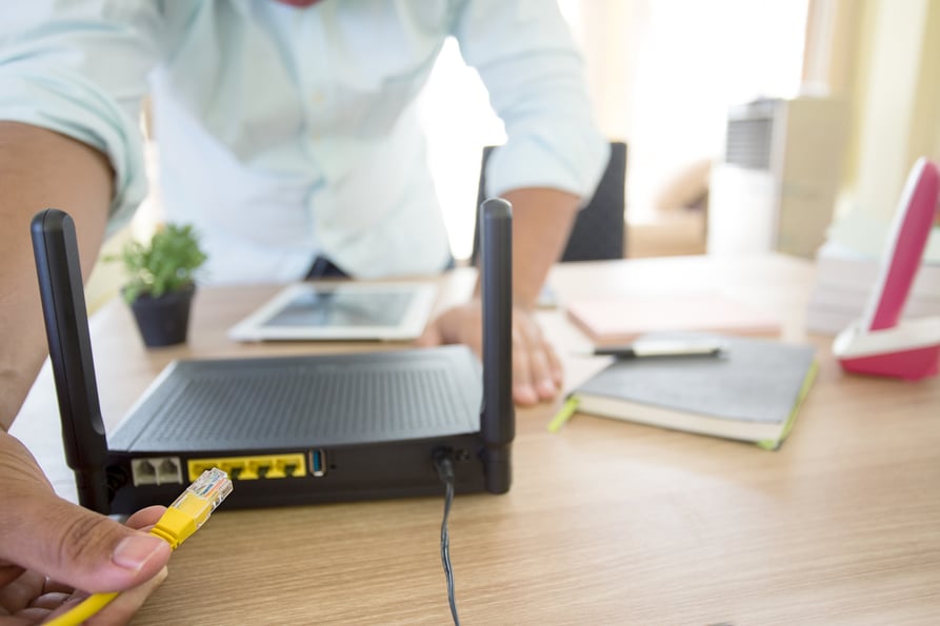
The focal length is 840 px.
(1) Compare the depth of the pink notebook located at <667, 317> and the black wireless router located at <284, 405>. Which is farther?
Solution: The pink notebook.
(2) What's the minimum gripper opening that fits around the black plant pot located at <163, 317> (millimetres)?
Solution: 63 mm.
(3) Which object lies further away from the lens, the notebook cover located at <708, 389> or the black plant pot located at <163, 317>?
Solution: The black plant pot.
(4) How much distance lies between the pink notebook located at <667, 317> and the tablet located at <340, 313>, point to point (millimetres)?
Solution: 322 mm.
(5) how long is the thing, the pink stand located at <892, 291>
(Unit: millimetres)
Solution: 173 mm.
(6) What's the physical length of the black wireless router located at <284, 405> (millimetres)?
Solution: 269 mm.
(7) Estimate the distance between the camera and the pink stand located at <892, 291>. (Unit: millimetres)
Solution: 664 mm.
